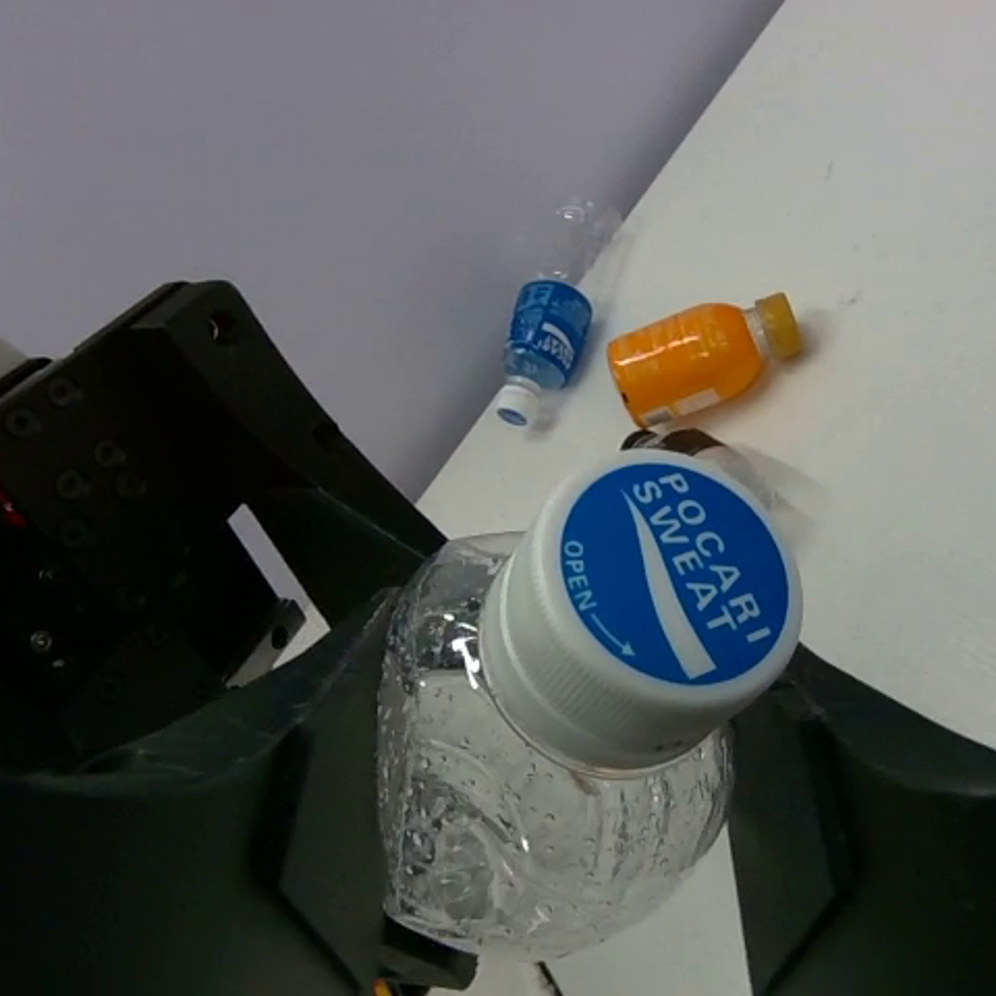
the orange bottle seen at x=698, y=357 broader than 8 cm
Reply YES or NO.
NO
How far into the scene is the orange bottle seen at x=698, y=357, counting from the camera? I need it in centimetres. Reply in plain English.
The orange bottle seen at x=698, y=357 appears at a camera distance of 50.3 cm.
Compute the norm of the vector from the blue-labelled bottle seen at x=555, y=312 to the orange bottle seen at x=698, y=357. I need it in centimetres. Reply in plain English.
The distance separating the blue-labelled bottle seen at x=555, y=312 and the orange bottle seen at x=698, y=357 is roughly 17.8 cm.
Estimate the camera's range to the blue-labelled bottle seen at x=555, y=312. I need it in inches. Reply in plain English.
The camera sees the blue-labelled bottle seen at x=555, y=312 at a depth of 25.4 in.
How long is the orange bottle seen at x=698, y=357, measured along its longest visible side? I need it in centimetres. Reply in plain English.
The estimate for the length of the orange bottle seen at x=698, y=357 is 11.5 cm.
